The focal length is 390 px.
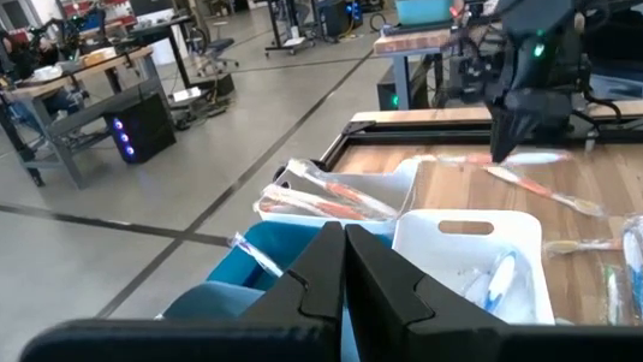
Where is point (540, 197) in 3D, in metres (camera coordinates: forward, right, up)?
(0.547, 0.302, -0.023)

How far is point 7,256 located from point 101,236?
0.608 meters

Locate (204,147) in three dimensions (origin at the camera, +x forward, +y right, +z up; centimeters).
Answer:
(332.2, -100.8, 29.0)

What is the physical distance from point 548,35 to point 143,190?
9.358 feet

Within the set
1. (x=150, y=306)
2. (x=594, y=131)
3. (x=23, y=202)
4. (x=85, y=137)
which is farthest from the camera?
(x=85, y=137)

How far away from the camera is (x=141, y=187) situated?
2850mm

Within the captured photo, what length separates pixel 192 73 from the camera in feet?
16.657

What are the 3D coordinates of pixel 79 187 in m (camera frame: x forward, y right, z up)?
(3.050, -1.951, -0.048)

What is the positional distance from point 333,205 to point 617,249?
0.327 m

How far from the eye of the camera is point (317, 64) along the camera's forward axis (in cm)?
507.3

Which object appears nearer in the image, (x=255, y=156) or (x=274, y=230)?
(x=274, y=230)

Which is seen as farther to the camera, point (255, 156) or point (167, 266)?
point (255, 156)

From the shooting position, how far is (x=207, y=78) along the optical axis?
4691mm

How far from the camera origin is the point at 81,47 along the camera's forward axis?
3.241 meters

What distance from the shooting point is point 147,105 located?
324.9 cm

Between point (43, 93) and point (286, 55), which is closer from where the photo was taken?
point (43, 93)

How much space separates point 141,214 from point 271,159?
37.83 inches

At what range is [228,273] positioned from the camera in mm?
450

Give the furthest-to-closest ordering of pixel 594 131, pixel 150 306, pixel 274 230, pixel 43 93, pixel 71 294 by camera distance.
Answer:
pixel 43 93 → pixel 71 294 → pixel 150 306 → pixel 594 131 → pixel 274 230

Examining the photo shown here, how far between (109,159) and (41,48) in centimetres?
103.9

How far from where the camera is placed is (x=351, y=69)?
4.592 meters

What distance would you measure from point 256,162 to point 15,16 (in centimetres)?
377.4

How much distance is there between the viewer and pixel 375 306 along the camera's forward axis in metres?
0.073
